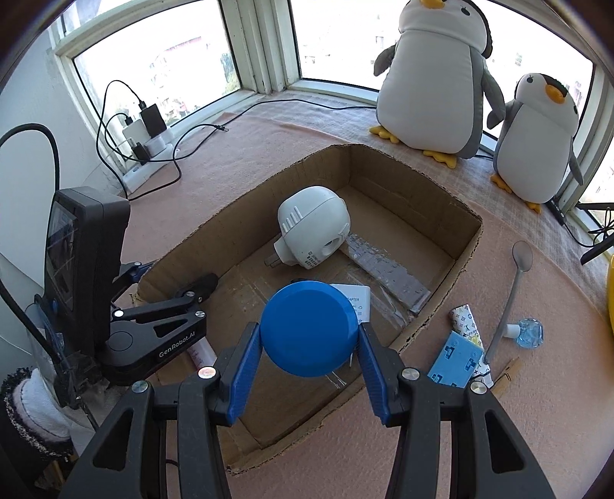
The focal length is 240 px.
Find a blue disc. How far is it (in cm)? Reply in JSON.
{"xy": [307, 323], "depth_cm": 11.0}
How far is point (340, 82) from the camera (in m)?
0.431
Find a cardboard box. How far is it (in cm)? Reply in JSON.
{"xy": [410, 243], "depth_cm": 22.0}
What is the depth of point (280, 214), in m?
0.193
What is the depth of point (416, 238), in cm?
22.2
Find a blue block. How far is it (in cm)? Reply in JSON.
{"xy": [457, 361], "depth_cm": 15.1}
